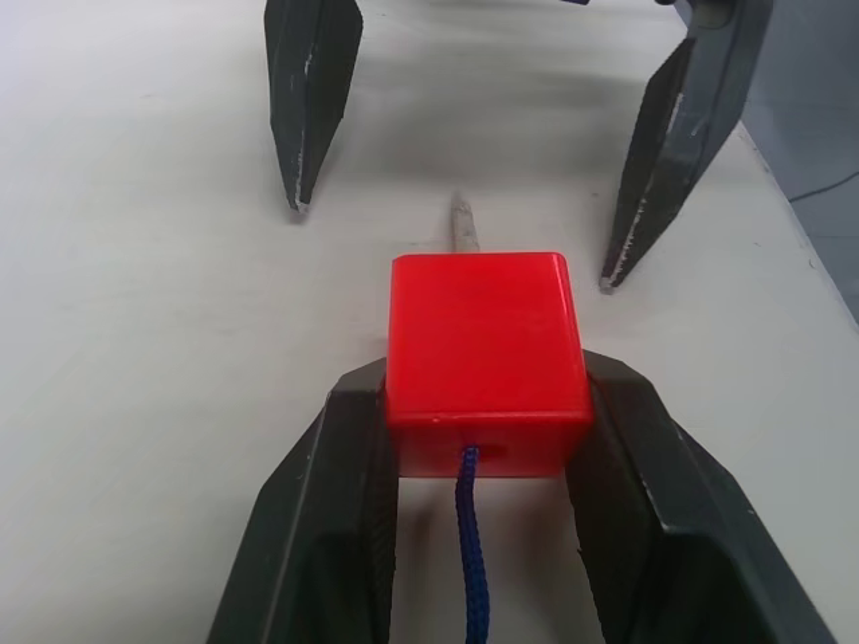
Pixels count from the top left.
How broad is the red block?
0.029 m

